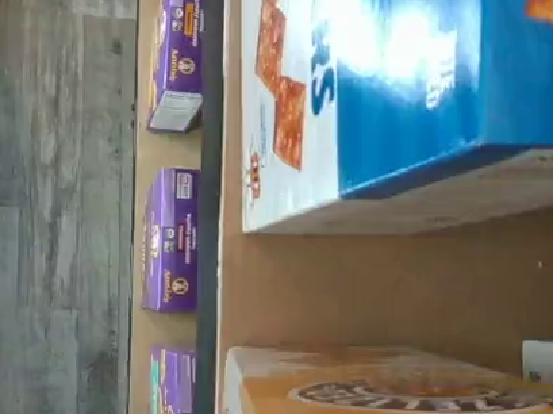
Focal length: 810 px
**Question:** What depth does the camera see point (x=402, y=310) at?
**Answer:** 35.4 centimeters

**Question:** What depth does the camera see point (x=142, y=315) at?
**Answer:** 97.4 centimeters

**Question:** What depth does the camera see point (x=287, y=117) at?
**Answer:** 26.5 centimeters

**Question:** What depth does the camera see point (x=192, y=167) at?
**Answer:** 101.1 centimeters

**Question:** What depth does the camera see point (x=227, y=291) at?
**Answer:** 33.8 centimeters

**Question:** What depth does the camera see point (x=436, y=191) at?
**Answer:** 19.9 centimeters

